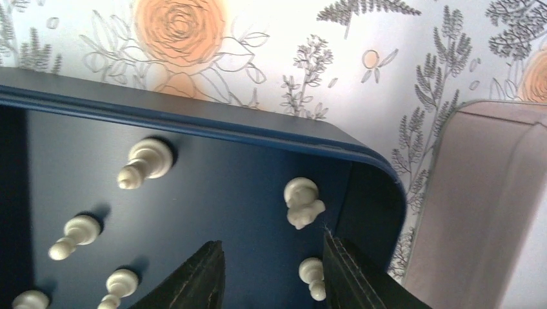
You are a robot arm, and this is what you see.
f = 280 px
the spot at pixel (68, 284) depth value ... 153 mm
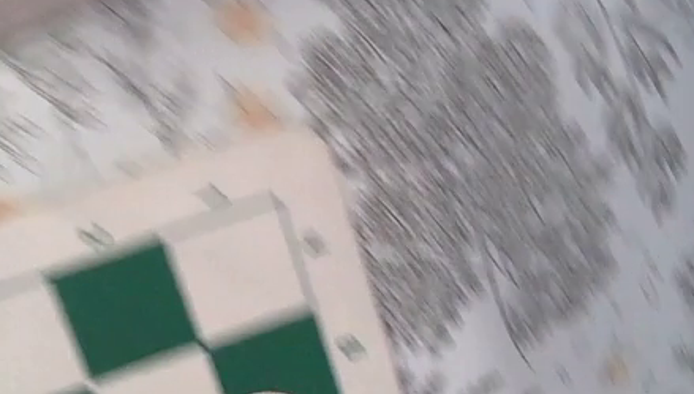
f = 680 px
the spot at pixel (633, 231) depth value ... 249 mm
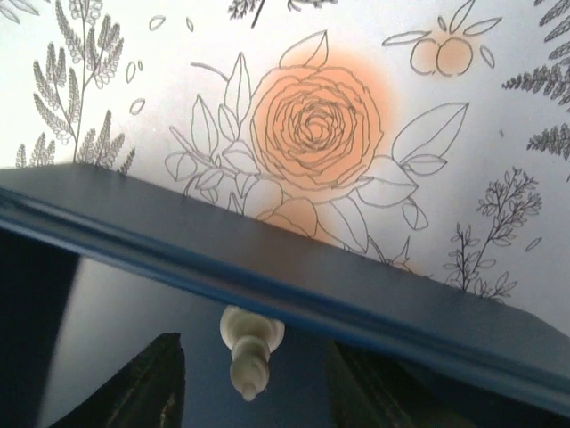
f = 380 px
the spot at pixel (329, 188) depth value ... 118 mm
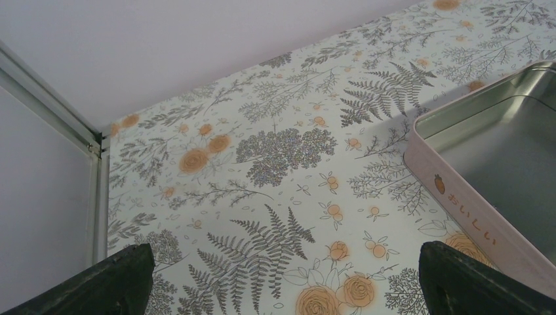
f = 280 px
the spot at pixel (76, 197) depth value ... 407 mm
